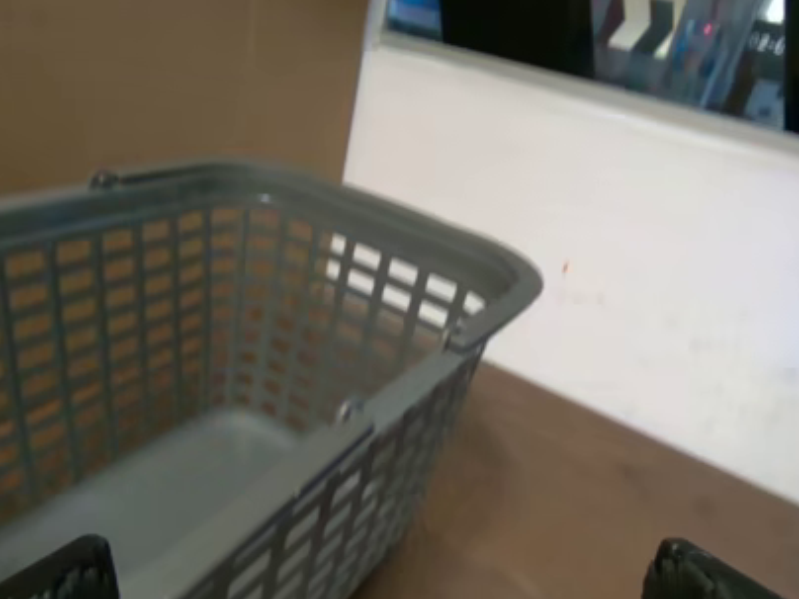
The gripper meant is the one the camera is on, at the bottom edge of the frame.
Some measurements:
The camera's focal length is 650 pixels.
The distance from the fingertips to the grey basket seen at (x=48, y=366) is 16.7 inches.
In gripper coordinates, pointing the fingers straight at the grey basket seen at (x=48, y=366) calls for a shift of 9.1 inches to the left and 5.5 inches down.
